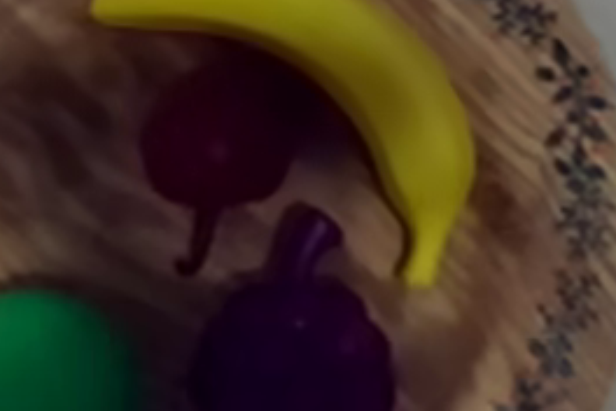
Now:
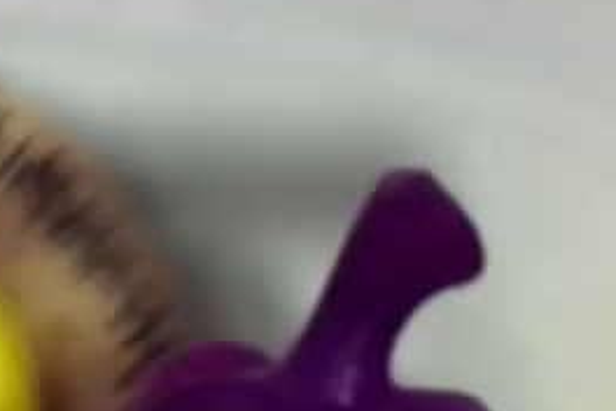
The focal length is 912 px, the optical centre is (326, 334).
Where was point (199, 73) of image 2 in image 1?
out of view
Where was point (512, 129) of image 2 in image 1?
out of view
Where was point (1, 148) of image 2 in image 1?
out of view
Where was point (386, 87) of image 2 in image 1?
out of view
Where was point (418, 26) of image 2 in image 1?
out of view
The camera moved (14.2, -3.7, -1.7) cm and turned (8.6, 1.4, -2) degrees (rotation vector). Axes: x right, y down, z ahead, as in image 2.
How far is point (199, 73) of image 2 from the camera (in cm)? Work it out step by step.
In image 1: out of view, so can't triangulate
Depth ~ 33.5 cm
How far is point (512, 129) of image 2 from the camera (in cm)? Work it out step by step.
In image 1: out of view, so can't triangulate
Depth ~ 34.2 cm
